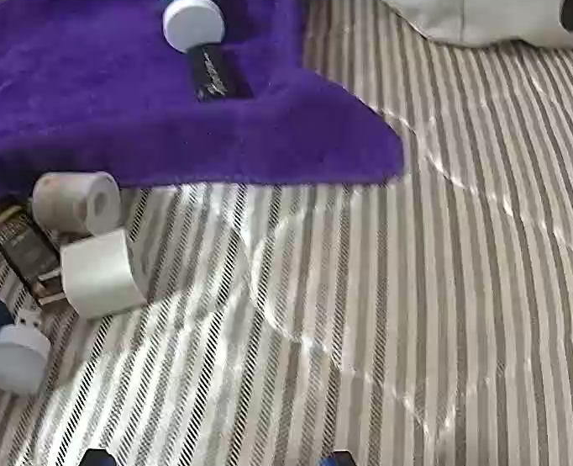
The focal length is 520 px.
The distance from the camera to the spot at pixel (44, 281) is 20.7 cm.
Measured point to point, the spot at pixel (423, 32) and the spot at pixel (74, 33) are 24.9 cm apart.
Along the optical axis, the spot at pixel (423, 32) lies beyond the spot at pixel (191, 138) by 8.5 cm.
